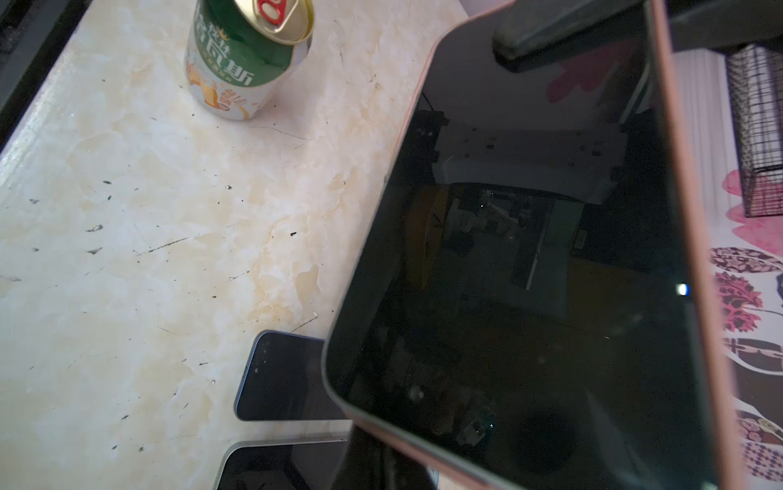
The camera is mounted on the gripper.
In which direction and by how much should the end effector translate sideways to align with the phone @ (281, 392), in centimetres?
left: 9.6 centimetres
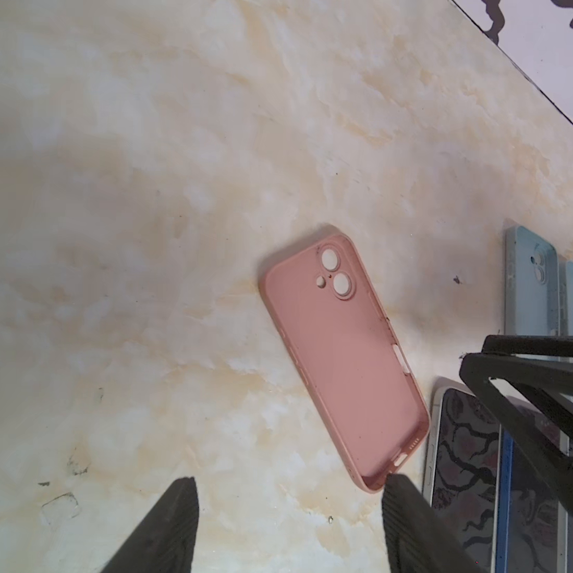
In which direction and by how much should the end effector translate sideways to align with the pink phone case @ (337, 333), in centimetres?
right: 3.4 centimetres
